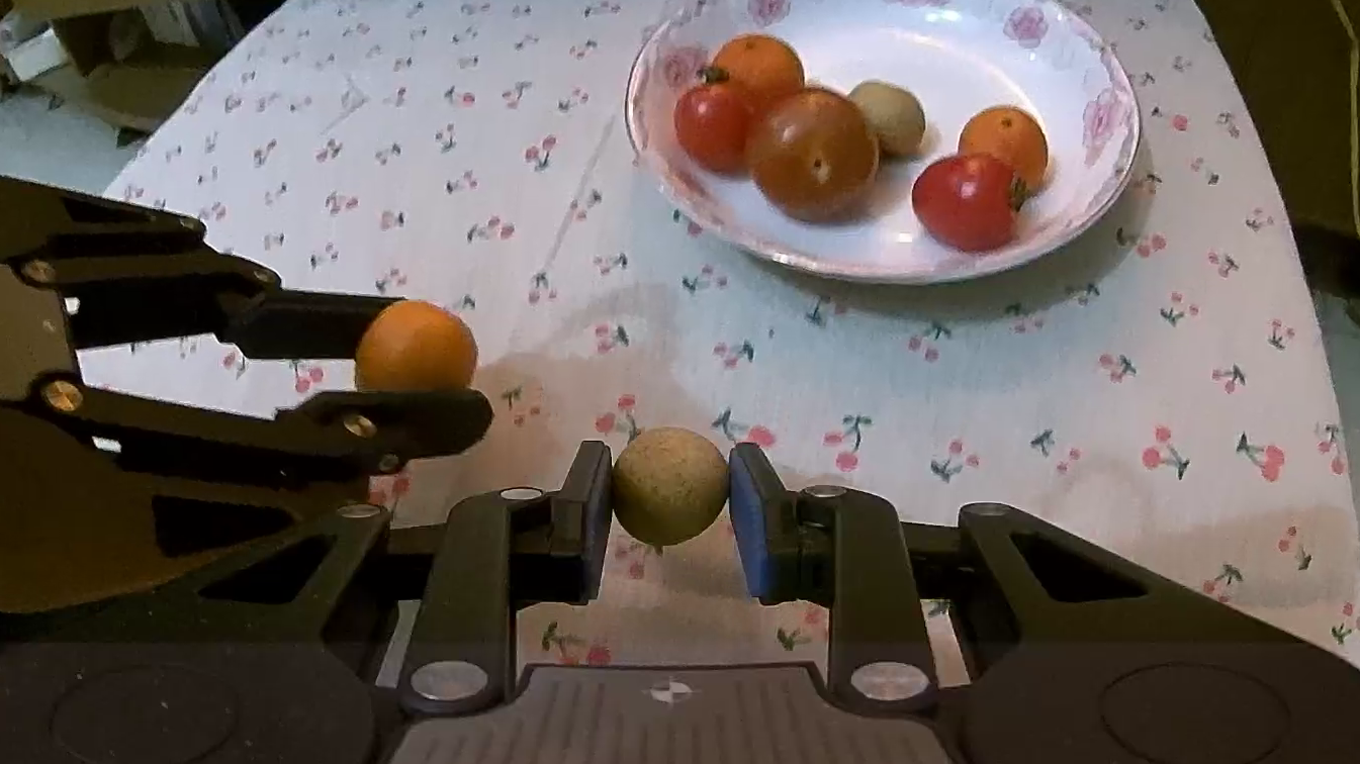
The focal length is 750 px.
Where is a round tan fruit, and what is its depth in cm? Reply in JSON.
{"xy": [670, 485], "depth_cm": 13.1}
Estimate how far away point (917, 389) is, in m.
0.205
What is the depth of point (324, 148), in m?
0.328
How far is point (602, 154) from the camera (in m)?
0.294
